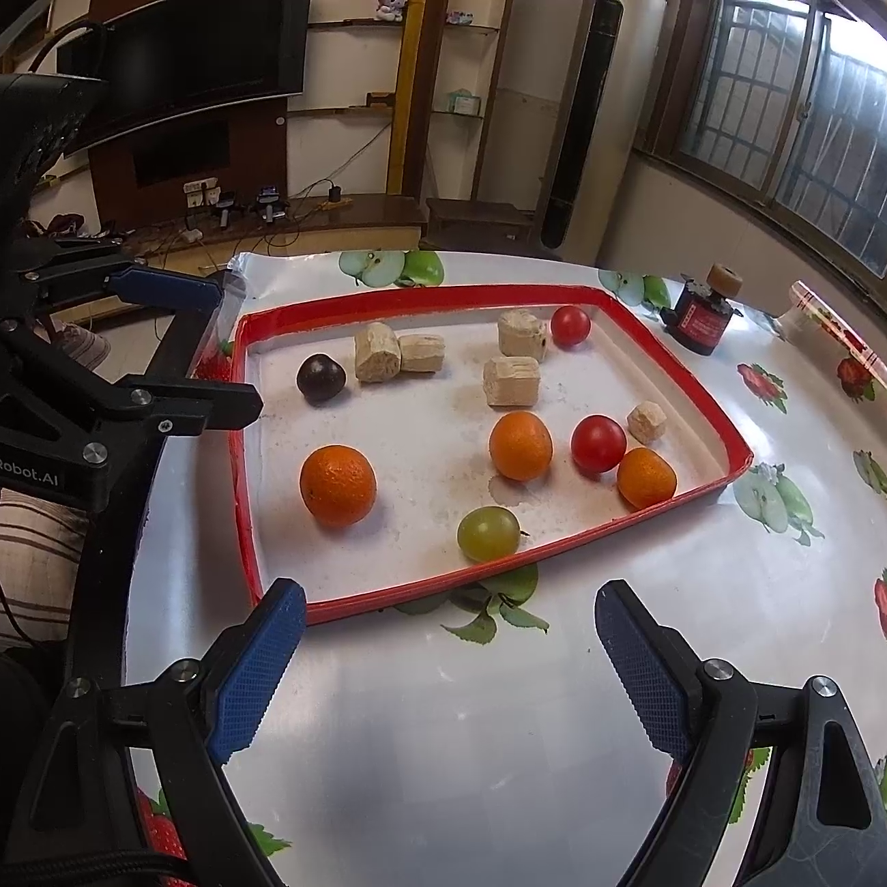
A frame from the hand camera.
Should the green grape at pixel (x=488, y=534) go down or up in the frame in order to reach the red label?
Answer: Up.
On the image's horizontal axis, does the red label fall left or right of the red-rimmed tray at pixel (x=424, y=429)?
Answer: Right.
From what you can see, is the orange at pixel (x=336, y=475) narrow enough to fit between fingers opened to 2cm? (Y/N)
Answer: N.
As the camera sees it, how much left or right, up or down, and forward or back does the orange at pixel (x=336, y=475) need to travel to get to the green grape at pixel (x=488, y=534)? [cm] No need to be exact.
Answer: Right 6cm, then down 3cm, then forward 1cm.
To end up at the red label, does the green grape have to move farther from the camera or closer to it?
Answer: Farther.
